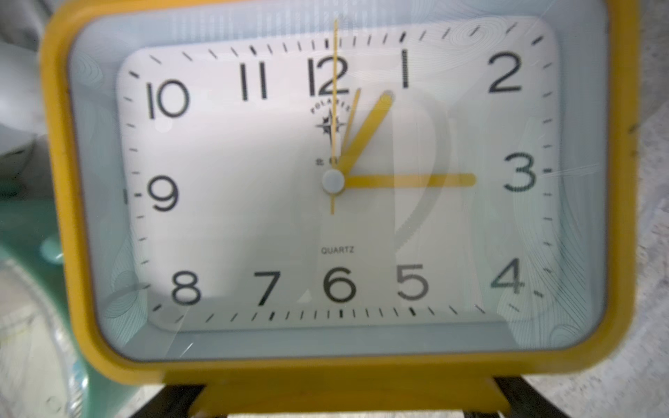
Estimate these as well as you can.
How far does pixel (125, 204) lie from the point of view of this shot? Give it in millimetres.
75 mm
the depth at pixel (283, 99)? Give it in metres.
0.071 m
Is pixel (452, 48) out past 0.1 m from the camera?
No
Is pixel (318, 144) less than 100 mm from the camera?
Yes
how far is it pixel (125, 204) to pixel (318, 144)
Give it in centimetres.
6.5 cm
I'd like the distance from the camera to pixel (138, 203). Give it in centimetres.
7.6 cm
